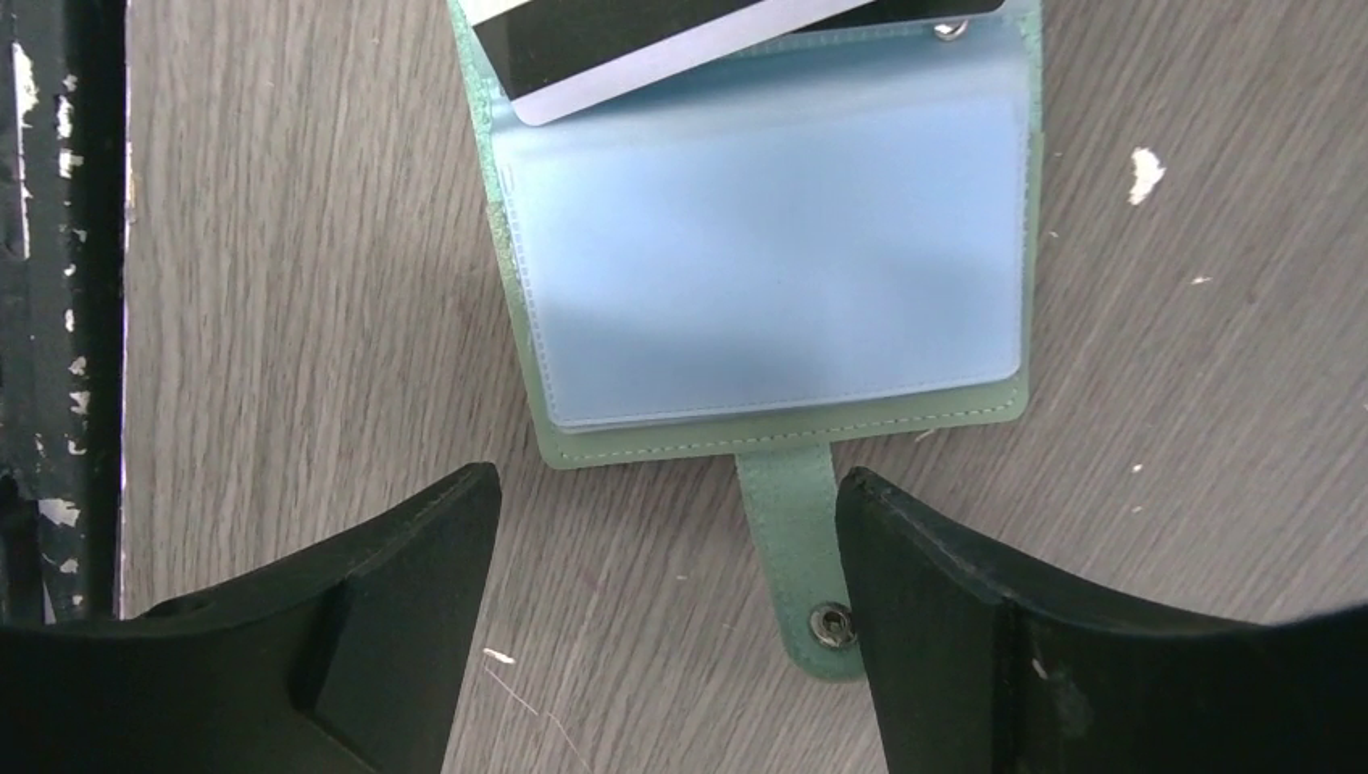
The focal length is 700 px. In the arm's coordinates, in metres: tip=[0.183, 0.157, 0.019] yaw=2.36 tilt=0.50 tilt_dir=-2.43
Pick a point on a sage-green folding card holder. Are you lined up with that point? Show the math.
Sage-green folding card holder: pixel (762, 224)
Where the gripper would land: (660, 456)
Error right in the image ≈ 0.019 m
Error up in the image ≈ 0.054 m
Image right, in the arm's axes = (cos(yaw), sin(yaw)) = (cos(2.36), sin(2.36)) = (-0.710, 0.704)
Image up, in the arm's axes = (-sin(yaw), cos(yaw)) = (-0.704, -0.710)
Move = error right × image right + error up × image up = 0.019 × (-0.710, 0.704) + 0.054 × (-0.704, -0.710) = (-0.052, -0.025) m
Goal = tip + move = (0.183, 0.157) + (-0.052, -0.025) = (0.131, 0.132) m
Distance to move = √((-0.052)² + (-0.025)²) = 0.058 m
Lined up (within 0.02 m)? 0.058 ≥ 0.02, so no
